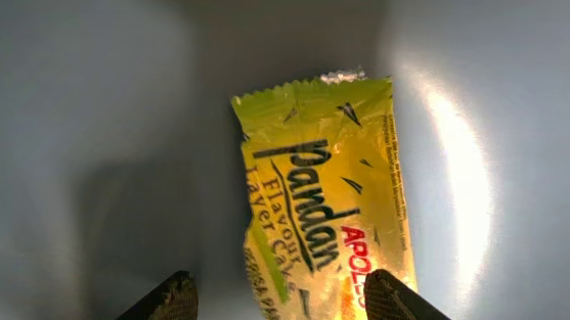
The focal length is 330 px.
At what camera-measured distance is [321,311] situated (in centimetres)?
9.1

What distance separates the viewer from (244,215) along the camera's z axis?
10.4cm

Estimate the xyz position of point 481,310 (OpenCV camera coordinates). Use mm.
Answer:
(72, 55, 121)

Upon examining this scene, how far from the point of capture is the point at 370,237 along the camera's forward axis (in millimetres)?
92

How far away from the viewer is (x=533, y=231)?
0.12 metres

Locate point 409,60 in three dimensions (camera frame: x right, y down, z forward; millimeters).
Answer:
(38, -30, 103)

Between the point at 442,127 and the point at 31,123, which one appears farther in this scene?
the point at 442,127

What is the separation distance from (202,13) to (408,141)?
0.07 m

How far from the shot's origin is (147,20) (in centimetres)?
8.9

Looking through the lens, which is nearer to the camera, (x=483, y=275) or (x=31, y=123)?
(x=31, y=123)

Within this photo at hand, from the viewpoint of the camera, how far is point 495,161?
113 mm

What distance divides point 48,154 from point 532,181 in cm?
14.8

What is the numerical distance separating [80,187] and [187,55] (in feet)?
0.15

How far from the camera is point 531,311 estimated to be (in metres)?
0.12

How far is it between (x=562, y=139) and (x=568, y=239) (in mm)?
36

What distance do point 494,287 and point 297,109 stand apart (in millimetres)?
99

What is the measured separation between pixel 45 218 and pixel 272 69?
0.07 meters

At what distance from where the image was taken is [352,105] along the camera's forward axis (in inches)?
3.54

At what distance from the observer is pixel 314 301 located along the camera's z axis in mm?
90

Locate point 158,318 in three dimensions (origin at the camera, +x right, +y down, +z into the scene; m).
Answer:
(-0.028, 0.036, 0.072)

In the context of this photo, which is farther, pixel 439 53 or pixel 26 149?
pixel 439 53
